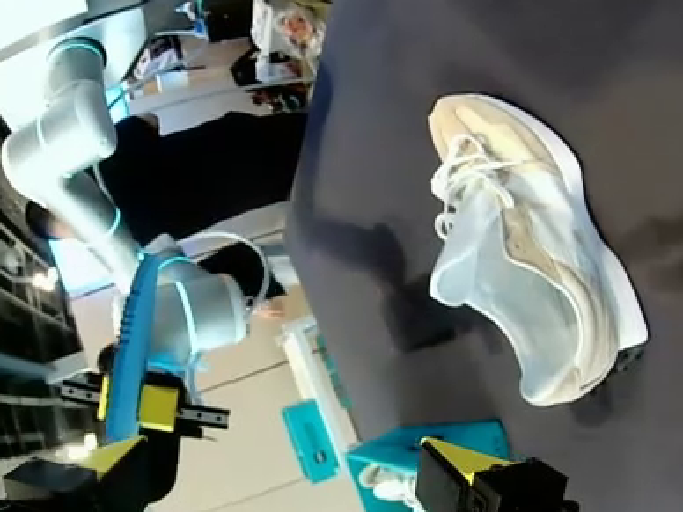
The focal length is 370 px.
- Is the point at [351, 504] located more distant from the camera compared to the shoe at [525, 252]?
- yes
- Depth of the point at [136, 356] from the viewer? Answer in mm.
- 139 millimetres
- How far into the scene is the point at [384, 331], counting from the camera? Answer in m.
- 0.703 metres
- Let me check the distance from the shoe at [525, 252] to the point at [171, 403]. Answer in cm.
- 26.8 centimetres
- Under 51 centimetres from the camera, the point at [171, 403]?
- yes
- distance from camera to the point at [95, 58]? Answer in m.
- 0.514 metres
